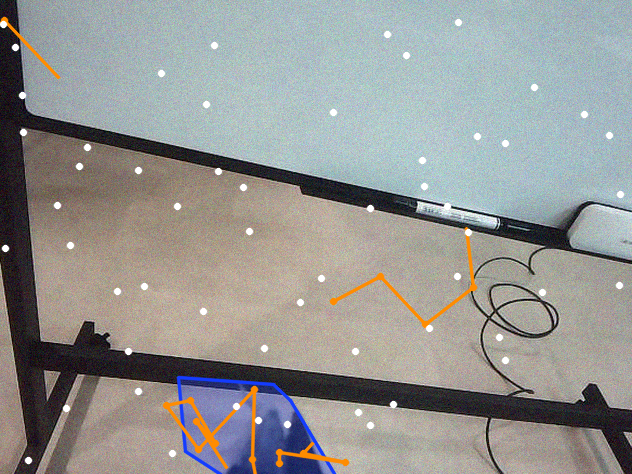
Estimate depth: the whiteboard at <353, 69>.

around 49.3 cm

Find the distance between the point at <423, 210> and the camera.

around 57.8 cm

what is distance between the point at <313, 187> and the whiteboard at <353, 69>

around 13.9 cm

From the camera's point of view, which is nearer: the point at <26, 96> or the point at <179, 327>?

the point at <26, 96>

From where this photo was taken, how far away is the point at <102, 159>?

around 173.5 cm

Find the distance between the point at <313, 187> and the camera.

around 56.5 cm

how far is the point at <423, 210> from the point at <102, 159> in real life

around 146.6 cm

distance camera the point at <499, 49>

around 48.4 cm

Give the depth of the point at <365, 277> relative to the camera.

around 156.0 cm

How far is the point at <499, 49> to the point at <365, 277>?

around 112.2 cm

